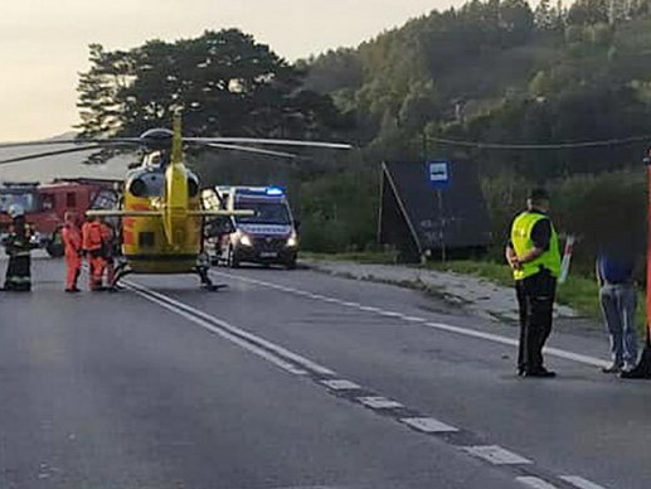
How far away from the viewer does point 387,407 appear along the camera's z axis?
1439 cm

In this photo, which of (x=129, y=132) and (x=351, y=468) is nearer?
(x=351, y=468)

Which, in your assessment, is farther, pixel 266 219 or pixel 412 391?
pixel 266 219

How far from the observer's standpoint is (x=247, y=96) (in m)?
78.5

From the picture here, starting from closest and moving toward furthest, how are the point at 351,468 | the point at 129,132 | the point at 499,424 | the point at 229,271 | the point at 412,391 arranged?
1. the point at 351,468
2. the point at 499,424
3. the point at 412,391
4. the point at 229,271
5. the point at 129,132

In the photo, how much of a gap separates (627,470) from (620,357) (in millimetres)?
6611

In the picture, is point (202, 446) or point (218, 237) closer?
point (202, 446)

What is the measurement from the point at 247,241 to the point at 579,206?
3263 cm

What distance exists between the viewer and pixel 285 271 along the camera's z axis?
1910 inches

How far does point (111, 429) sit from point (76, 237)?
75.2 feet

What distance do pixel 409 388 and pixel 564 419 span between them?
105 inches

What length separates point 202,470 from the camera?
11.0m

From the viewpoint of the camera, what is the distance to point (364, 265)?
51.0 metres

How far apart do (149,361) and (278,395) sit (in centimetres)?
413

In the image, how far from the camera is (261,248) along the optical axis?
50314 millimetres

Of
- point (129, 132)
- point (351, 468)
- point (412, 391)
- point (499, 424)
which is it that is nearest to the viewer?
point (351, 468)

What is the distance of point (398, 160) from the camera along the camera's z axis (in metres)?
52.4

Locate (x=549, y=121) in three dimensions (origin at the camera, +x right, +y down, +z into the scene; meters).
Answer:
(10.38, -5.69, 75.46)

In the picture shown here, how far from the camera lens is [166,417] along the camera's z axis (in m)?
13.8

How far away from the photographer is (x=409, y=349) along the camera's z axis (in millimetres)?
20690

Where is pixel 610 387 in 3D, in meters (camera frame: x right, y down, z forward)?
(2.83, 1.42, 16.13)

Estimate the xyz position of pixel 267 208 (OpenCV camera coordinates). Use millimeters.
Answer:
(-1804, -1117, 50830)

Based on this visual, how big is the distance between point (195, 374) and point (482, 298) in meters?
15.3
